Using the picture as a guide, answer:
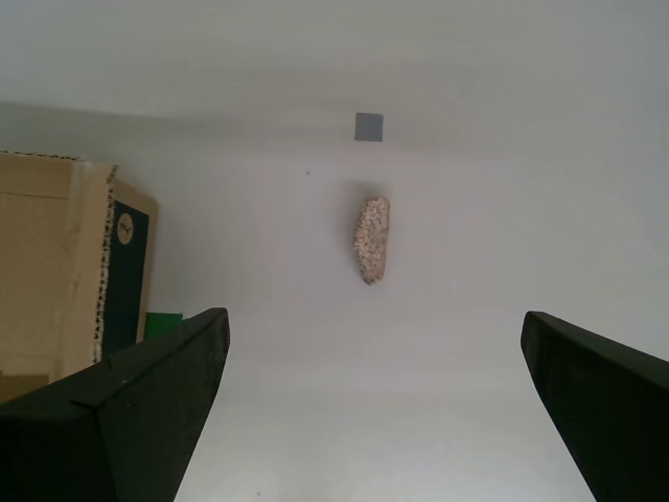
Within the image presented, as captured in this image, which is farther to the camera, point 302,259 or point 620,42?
point 620,42

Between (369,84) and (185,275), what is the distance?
0.23 meters

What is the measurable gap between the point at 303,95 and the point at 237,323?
8.06 inches

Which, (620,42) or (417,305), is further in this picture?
(620,42)

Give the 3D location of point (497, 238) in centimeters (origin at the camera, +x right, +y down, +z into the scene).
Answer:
(13.6, -1.4, 35.7)

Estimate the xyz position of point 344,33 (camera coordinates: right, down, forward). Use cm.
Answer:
(0.2, -20.0, 36.5)

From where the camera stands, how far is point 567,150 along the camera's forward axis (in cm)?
36.7

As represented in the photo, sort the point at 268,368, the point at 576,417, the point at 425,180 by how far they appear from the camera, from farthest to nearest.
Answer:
the point at 425,180
the point at 268,368
the point at 576,417

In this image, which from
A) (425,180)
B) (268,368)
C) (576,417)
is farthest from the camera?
(425,180)

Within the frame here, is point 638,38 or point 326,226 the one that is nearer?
point 326,226

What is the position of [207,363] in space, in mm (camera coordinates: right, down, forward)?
(-31, 25, 92)

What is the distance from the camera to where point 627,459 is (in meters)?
0.07

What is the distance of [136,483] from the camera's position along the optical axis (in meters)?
0.07

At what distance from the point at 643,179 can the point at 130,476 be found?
44.6 cm

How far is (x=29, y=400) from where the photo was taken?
60 millimetres

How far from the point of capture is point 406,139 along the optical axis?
359 mm

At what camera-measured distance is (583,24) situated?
0.38 m

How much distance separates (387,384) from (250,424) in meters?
0.12

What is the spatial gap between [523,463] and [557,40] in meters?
0.38

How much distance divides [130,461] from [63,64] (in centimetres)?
40.1

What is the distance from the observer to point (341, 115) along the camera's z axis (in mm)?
358

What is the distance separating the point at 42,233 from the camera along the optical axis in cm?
32.2

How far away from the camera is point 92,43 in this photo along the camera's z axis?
1.148ft
